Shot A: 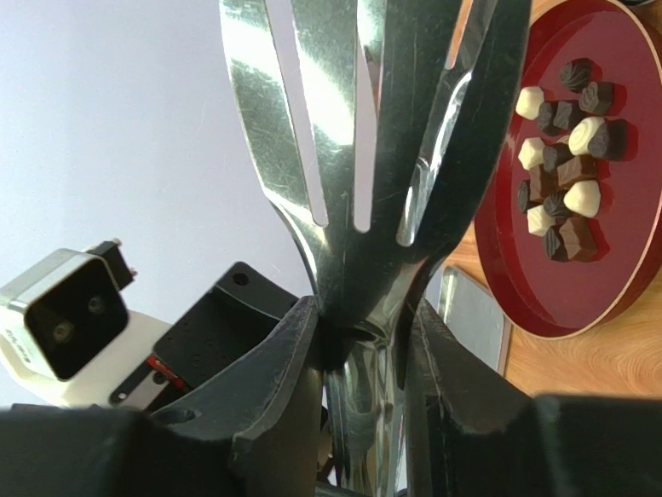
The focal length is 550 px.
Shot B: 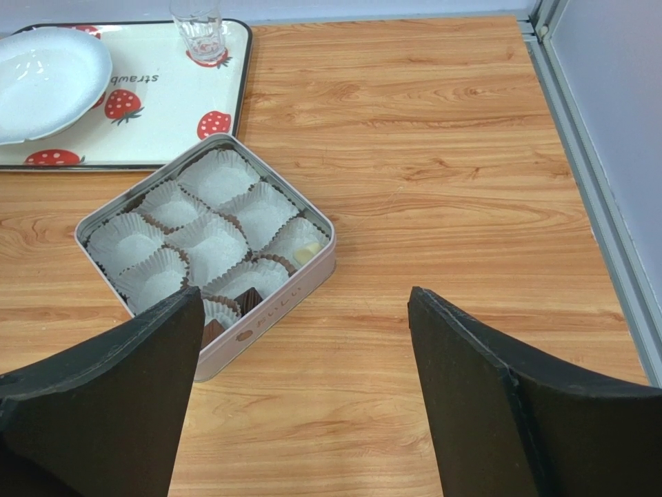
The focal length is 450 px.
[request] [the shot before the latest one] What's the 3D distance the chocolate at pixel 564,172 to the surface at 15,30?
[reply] 67.9cm.
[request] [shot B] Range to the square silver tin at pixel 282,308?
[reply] 39.7cm.
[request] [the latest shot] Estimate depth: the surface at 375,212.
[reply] 47.5cm.
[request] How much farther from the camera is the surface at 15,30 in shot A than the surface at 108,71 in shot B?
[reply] 18.6cm.
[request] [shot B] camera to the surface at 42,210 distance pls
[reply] 47.7cm.
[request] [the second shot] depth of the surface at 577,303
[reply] 42.4cm.
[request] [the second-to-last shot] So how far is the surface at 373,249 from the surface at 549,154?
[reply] 43.8cm.
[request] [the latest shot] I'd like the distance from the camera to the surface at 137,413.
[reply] 9.4cm.
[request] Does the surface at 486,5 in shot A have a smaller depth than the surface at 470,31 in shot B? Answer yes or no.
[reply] Yes.
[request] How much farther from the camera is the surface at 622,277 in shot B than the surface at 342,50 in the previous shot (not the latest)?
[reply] 37.0cm.
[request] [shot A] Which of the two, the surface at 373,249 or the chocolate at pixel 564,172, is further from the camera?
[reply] The chocolate at pixel 564,172.
